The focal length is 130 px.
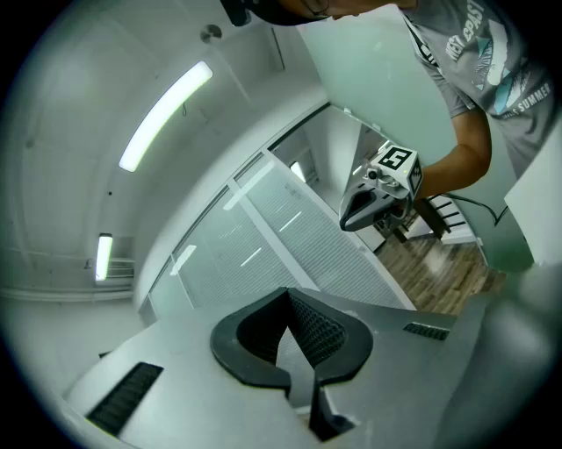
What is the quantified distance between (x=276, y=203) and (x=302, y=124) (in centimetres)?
95.2

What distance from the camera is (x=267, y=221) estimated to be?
110.8 centimetres

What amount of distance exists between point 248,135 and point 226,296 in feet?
5.659

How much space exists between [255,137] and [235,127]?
0.338 m

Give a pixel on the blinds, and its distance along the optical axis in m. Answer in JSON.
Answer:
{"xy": [290, 237], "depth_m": 1.028}

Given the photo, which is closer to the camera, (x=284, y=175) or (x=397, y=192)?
(x=397, y=192)

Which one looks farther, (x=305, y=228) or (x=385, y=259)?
(x=385, y=259)

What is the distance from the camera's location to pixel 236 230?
118.9cm

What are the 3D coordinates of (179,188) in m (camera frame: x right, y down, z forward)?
(-1.397, -0.481, 1.495)

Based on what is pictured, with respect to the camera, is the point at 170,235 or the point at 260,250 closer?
the point at 260,250

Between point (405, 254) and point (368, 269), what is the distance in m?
3.118

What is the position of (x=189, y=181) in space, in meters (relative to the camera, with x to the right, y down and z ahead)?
(-1.220, -0.555, 1.474)

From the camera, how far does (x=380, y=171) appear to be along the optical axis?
20.5 centimetres

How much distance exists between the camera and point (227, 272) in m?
1.149

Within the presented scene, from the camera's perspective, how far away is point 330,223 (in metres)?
0.951

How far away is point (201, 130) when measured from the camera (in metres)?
1.410

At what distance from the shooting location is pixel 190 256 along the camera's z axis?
1.342m

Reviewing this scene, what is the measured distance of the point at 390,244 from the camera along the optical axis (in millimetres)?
2822
